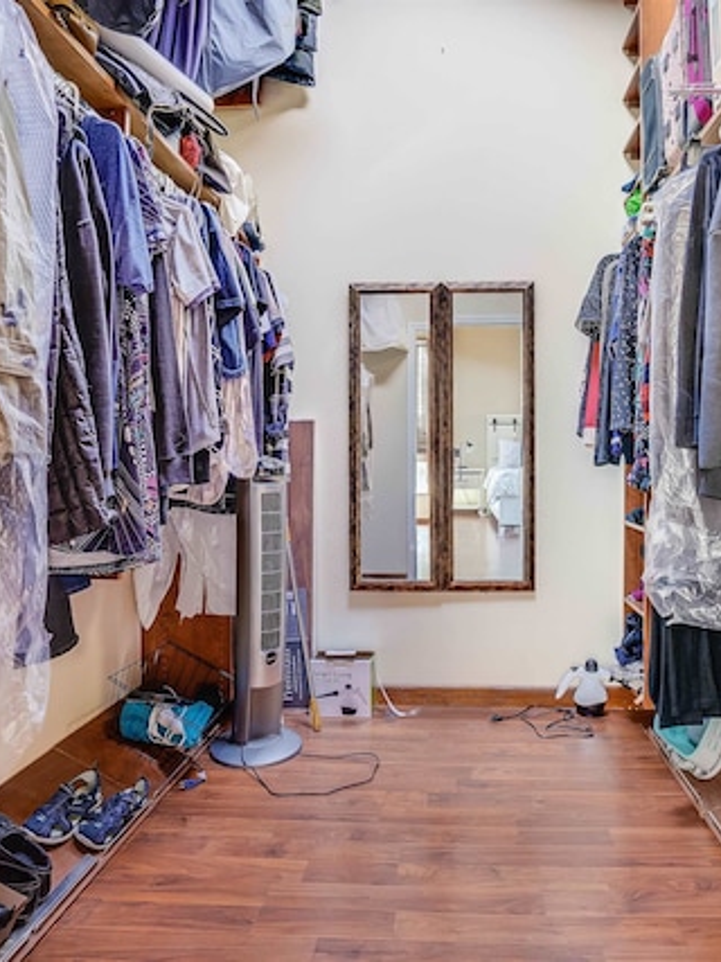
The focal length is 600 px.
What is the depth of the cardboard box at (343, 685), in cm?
241.2
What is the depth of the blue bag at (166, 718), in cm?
203.7
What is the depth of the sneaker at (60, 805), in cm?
159.7
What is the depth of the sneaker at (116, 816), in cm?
159.6
